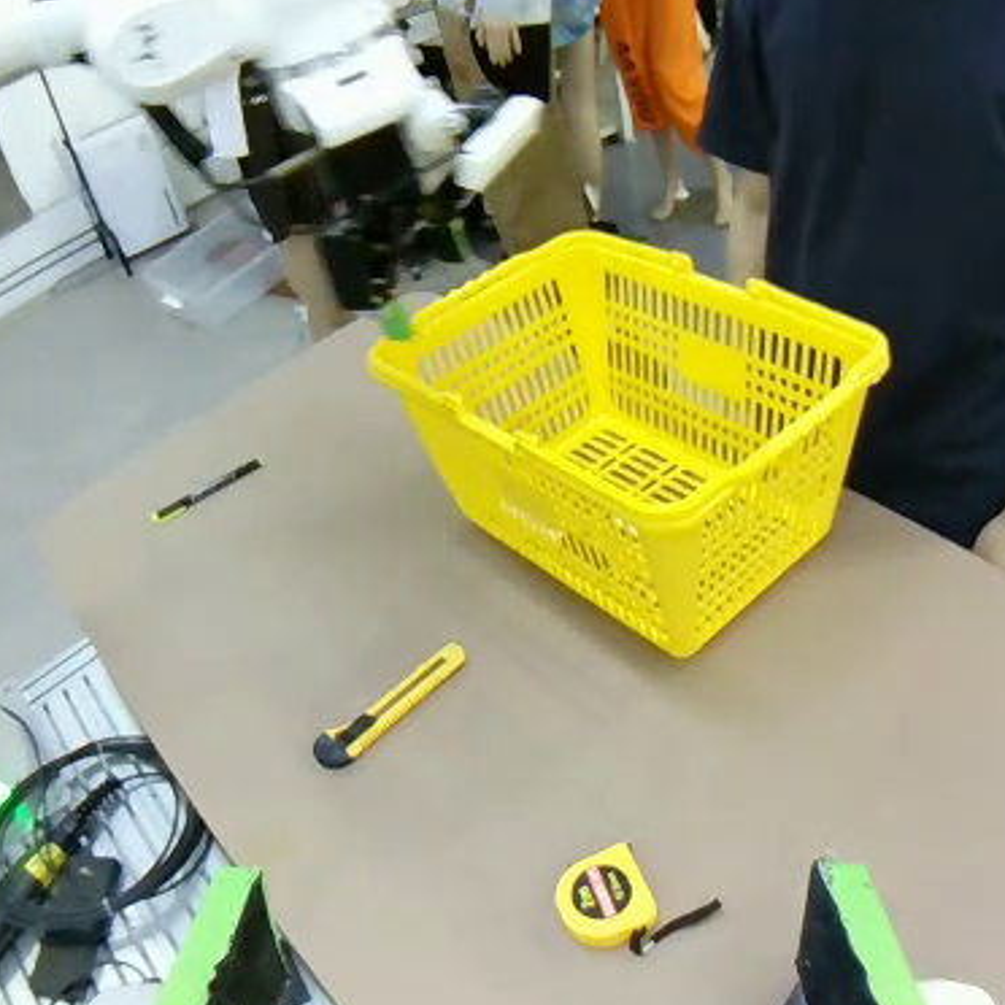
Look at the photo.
Claim one: the basket at (641, 420) is longer than the small round yellow tape measure at (603, 900). Claim two: the basket at (641, 420) is shorter than the small round yellow tape measure at (603, 900). Which one can be accepted, claim one or claim two? Answer: claim one
For a product photo, which of the basket at (641, 420) or the small round yellow tape measure at (603, 900) would need the bigger light tent? Answer: the basket
